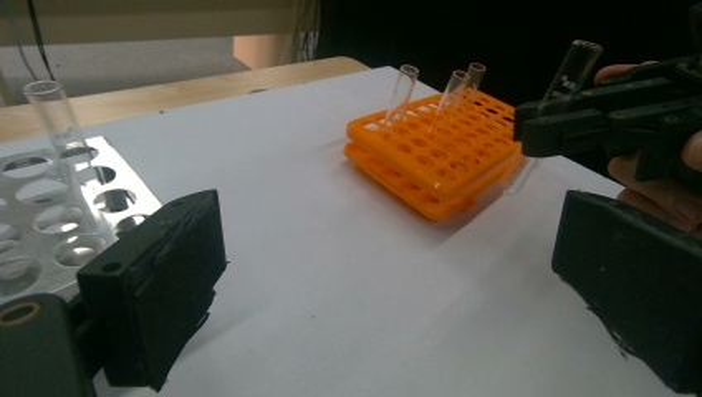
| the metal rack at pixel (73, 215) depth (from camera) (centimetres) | 16.6 |
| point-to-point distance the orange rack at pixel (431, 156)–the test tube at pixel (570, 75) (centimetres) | 13.9 |
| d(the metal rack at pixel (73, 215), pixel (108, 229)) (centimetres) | 1.9 |
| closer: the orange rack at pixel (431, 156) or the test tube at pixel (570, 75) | test tube |
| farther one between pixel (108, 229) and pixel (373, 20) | pixel (373, 20) |
